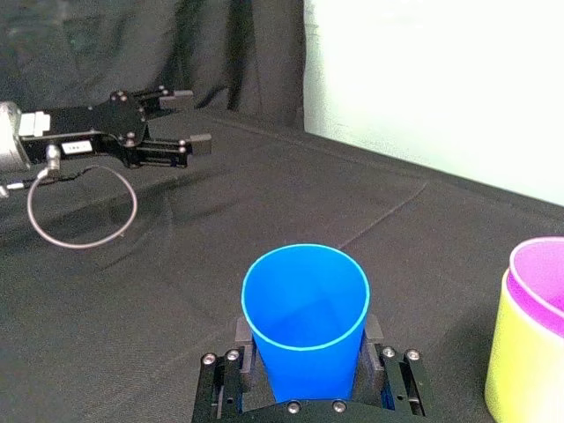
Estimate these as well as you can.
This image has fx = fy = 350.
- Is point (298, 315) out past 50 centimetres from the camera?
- No
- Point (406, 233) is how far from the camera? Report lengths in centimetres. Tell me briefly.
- Somewhere near 34.0 centimetres.
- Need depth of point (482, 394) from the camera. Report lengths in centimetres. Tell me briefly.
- Depth: 20.1 centimetres.
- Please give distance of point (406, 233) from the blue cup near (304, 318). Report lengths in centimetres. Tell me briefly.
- Just about 19.0 centimetres.
